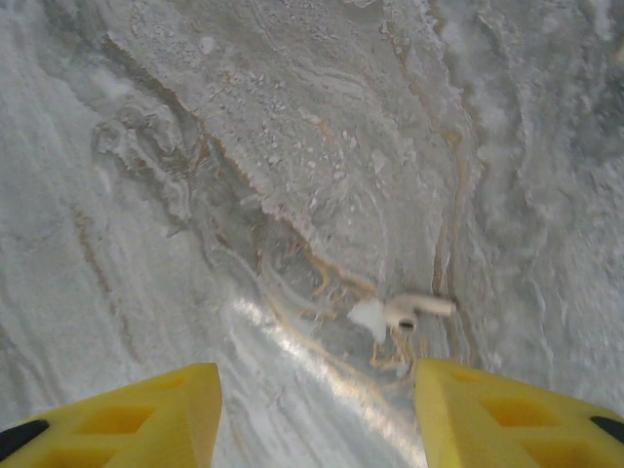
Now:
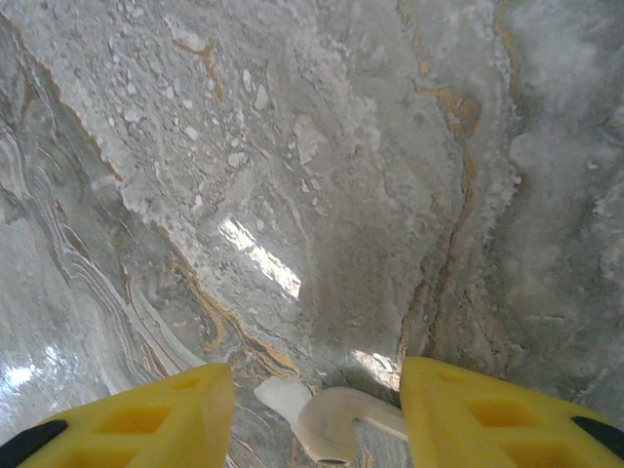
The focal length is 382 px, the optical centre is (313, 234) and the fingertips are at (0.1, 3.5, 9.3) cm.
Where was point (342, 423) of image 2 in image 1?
[407, 310]
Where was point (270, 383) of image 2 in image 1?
[358, 307]
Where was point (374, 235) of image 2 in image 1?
[417, 203]
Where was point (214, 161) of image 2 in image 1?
[324, 177]
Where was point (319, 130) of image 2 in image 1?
[384, 155]
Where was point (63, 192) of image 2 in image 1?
[218, 209]
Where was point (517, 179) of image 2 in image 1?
[481, 167]
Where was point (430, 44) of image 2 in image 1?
[435, 112]
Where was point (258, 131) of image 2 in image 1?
[351, 159]
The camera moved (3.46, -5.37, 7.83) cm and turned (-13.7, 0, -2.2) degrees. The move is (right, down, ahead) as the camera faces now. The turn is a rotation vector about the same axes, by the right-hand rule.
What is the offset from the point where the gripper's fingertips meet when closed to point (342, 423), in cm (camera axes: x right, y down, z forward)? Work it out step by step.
Same point in image 1: (407, 310)
Lens distortion: small
Without the rotation = (407, 310) rotated by (13.7, 0, 2.2) degrees = (404, 221)
Disparity in y = 221 - 423 = -202 px
Pixels from centre = 221 - 234 = -13 px
Depth = (focal length × move down - pixels from centre × move ahead) / disparity = (382 × (-5.37) - (-13) × 7.83) / (-202) = (-2051.34 - (-101.79)) / (-202) = -1949.55 / (-202) = 9.7 cm
Right of the camera = (x - centre x) × depth / focal length = (342 - 313) × 9.7 / 382 = 0.7 cm
Down from the camera = (y - centre y) × depth / focal length = (423 - 234) × 9.7 / 382 = 4.8 cm
From the fingertips = (right, down, depth) - fingertips = (0.7, 4.8, 9.7) - (0.1, 3.5, 9.3) = (0.6, 1.3, 0.4) cm
Would closing now pinch that exact spot? maybe
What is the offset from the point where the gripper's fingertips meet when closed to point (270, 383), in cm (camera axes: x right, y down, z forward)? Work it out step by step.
Same point in image 1: (358, 307)
Lens distortion: small
Without the rotation = (358, 307) rotated by (13.7, 0, 2.2) degrees = (356, 216)
Disparity in y = 216 - 383 = -167 px
Pixels from centre = 216 - 234 = -18 px
Depth = (focal length × move down - pixels from centre × move ahead) / disparity = (382 × (-5.37) - (-18) × 7.83) / (-167) = (-2051.34 - (-140.94)) / (-167) = -1910.4 / (-167) = 11.4 cm
Right of the camera = (x - centre x) × depth / focal length = (270 - 313) × 11.4 / 382 = -1.3 cm
Down from the camera = (y - centre y) × depth / focal length = (383 - 234) × 11.4 / 382 = 4.4 cm
From the fingertips = (right, down, depth) - fingertips = (-1.3, 4.4, 11.4) - (0.1, 3.5, 9.3) = (-1.4, 0.9, 2.1) cm
Would closing now pinch that exact spot? maybe
